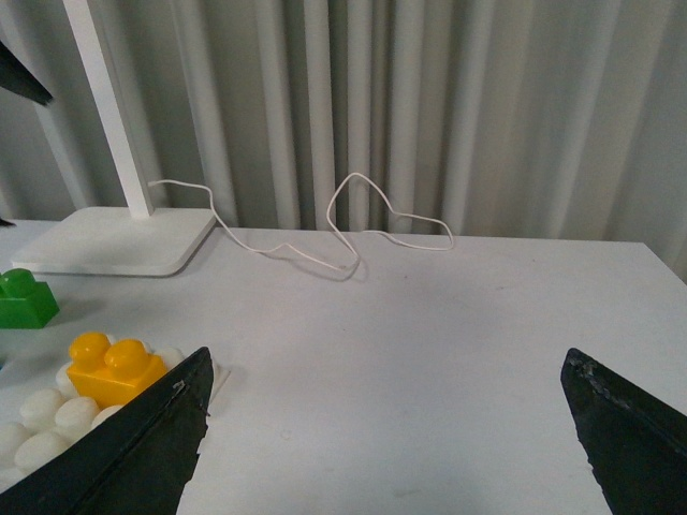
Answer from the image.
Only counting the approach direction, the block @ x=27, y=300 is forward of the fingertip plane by 25.0 centimeters.
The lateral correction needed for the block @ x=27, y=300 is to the left.
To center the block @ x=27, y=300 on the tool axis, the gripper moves 30.7 centimeters to the left and 16.1 centimeters down.
